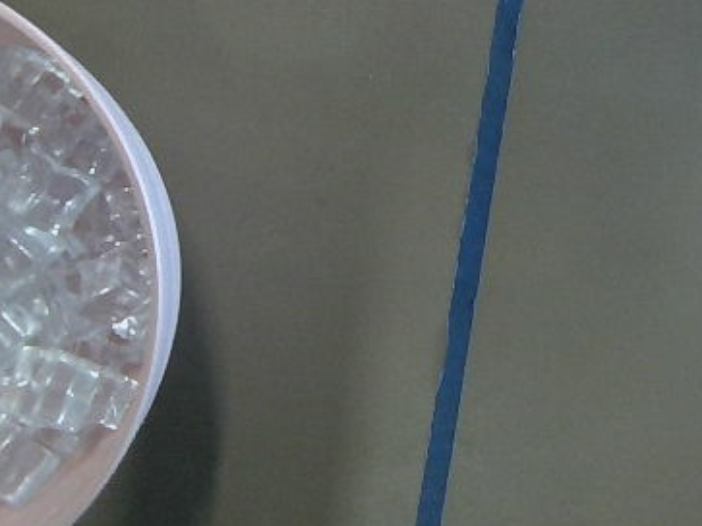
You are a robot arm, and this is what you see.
### Length of the straight line joining point (484, 66) and point (186, 248) in centimetres? Digits only.
14.1

### distance camera point (484, 368)
(in centimetres) Digits only.
35.9

### Guess how far point (447, 246) is from the lens. (in centimetres) Digits only.
35.6

